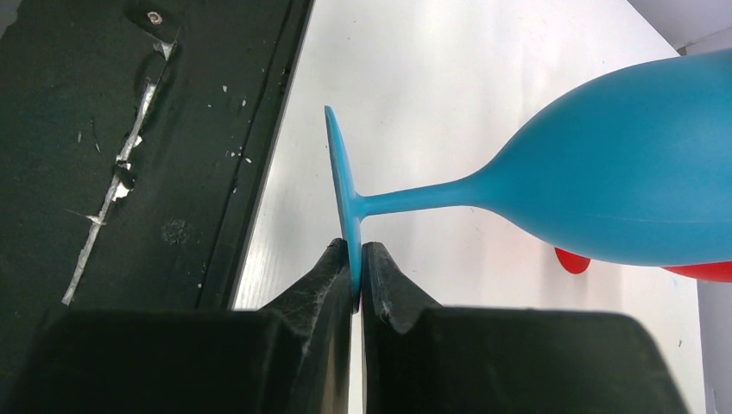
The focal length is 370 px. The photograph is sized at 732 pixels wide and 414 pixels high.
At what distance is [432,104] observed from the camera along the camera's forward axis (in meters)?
0.348

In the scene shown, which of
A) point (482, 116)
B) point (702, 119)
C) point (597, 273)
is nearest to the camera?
point (702, 119)

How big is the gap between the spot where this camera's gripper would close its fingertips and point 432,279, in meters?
0.183

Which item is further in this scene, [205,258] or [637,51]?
[637,51]

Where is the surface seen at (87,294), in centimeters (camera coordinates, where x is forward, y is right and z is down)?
(19.6, -14.6, 4.7)

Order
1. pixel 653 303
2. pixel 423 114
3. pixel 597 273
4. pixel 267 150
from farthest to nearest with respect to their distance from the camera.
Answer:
pixel 653 303 > pixel 597 273 > pixel 423 114 > pixel 267 150

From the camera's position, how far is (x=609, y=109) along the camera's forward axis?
0.394ft

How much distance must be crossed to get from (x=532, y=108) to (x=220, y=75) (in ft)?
1.125

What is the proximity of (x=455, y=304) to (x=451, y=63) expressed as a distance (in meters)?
0.233

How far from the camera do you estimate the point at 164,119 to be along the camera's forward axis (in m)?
0.228

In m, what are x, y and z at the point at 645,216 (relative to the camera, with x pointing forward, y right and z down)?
(0.116, 0.089, 0.003)

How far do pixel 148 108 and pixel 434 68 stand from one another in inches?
9.86

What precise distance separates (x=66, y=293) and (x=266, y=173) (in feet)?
0.424

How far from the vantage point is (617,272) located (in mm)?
469

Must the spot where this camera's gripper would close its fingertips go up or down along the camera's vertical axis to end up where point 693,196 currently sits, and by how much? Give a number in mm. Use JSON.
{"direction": "up", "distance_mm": 21}

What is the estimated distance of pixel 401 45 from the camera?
0.340 meters

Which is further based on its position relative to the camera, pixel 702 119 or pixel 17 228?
pixel 17 228

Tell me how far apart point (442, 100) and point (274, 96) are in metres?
0.166

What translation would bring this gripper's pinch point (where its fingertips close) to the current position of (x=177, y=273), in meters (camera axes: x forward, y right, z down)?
(0.071, -0.108, 0.022)

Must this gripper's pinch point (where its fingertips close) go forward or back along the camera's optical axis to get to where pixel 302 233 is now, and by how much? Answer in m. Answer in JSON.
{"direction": "forward", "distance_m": 0.115}

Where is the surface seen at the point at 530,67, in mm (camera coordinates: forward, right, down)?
(440, 199, -164)

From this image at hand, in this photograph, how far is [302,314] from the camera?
0.254 ft

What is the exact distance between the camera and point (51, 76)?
20.1 cm

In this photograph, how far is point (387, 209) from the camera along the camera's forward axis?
0.139m

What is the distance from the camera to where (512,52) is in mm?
427

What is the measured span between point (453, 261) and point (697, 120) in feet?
0.776

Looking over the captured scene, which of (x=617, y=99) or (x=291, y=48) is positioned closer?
(x=617, y=99)
